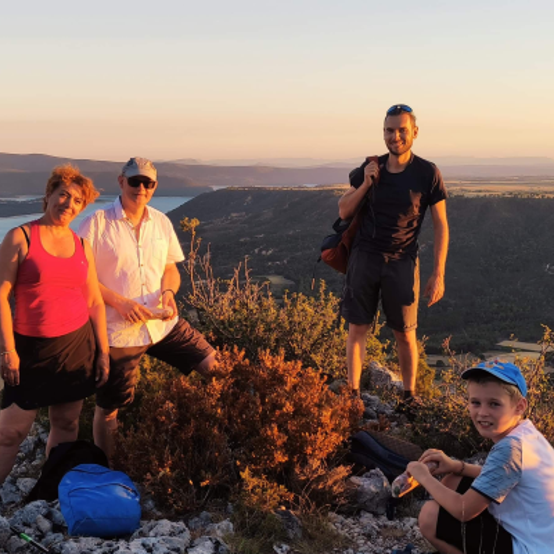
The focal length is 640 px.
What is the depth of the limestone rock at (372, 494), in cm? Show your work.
Endpoints: (375, 468), (375, 514)
True size: about 22.6 cm
Size in the image = 514 - 468 = 46 px
Depth = focal length * true size / size in the image = 640 * 22.6 / 46 = 314.4 cm
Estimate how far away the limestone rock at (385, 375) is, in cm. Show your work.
Endpoints: (369, 381), (402, 381)
True size: about 26.0 cm
Size in the image = 402 - 369 = 33 px
Depth = focal length * true size / size in the image = 640 * 26.0 / 33 = 504.2 cm
